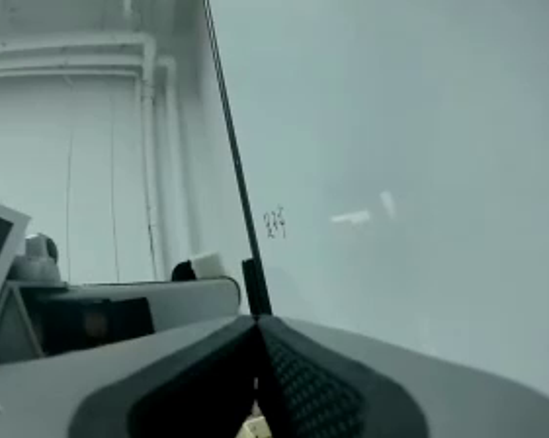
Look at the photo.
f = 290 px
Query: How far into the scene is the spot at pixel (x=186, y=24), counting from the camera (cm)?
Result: 230.5 centimetres
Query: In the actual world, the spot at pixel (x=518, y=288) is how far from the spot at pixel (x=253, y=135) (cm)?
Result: 25.7 centimetres
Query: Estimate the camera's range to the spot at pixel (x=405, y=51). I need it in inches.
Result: 4.4 inches
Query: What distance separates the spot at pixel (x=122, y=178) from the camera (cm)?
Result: 188.6 centimetres
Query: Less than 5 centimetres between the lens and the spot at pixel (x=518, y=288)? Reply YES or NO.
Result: NO
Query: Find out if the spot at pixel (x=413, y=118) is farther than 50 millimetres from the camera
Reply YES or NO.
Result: YES
